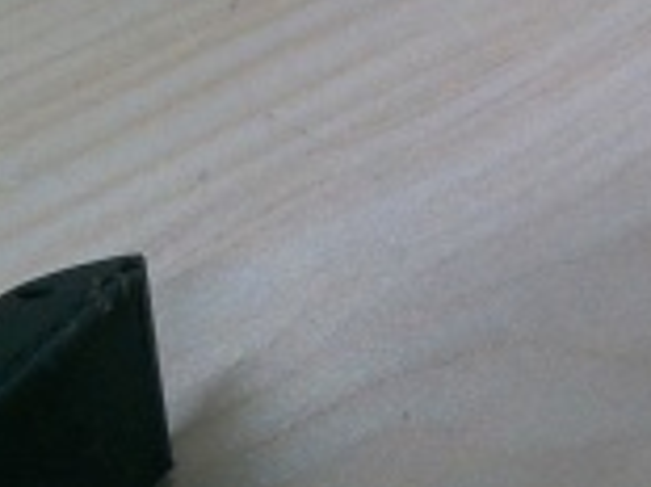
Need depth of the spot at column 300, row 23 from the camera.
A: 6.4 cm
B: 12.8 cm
B
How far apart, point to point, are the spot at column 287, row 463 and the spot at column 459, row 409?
1.9 cm
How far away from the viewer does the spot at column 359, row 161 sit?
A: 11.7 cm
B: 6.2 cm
A
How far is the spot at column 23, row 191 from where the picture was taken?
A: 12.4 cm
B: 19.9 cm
A
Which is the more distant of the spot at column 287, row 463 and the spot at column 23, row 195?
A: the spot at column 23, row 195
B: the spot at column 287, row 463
A
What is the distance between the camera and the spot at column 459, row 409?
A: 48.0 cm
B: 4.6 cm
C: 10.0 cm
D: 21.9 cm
C
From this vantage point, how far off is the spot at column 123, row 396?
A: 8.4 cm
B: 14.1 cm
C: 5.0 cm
A
